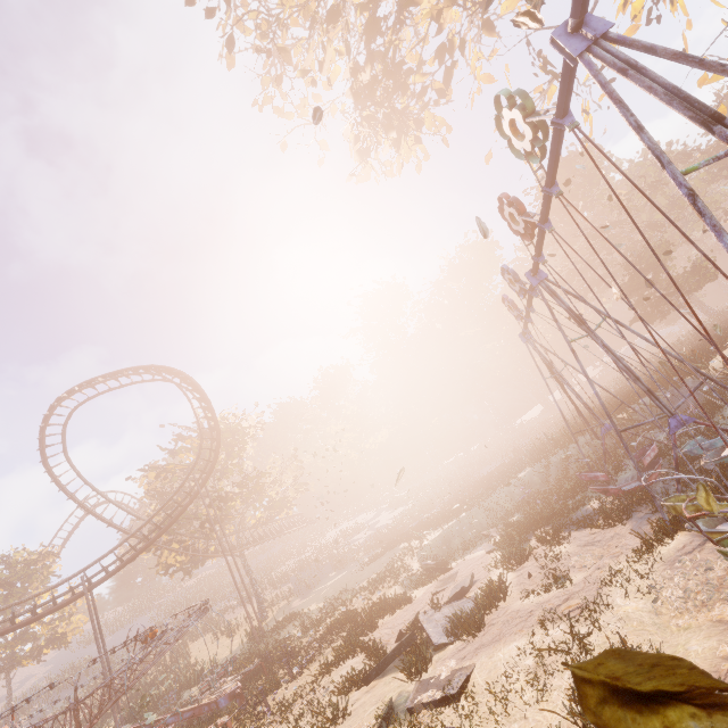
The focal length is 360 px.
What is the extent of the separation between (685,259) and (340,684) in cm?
7626

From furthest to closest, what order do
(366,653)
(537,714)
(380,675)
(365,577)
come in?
(365,577), (366,653), (380,675), (537,714)

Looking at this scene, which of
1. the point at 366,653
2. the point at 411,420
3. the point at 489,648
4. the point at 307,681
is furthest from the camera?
the point at 411,420

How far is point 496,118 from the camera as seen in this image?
595 cm

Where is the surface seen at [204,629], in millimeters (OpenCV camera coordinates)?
(-16849, 28002, 38375)

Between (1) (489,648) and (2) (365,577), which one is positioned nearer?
(1) (489,648)

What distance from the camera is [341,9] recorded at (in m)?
15.8

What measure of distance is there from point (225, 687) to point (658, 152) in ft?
70.8

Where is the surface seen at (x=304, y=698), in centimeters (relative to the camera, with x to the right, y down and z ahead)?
(-169, 950, 1032)

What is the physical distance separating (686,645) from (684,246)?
73734 millimetres

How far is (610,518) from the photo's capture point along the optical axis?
403 inches

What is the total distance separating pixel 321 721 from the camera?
8.66m

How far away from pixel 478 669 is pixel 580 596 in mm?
2474

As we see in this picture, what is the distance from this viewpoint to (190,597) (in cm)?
5900

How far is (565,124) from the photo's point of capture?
4590mm

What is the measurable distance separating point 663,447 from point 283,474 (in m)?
34.1

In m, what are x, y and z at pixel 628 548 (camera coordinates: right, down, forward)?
(5.81, 4.06, 8.00)

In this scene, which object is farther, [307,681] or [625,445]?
[307,681]

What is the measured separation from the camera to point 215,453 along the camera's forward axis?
2762 centimetres

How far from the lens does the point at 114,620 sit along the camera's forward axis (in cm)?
5994

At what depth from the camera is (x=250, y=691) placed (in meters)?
14.5

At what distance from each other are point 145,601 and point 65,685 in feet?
85.7

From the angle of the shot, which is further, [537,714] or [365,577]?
[365,577]
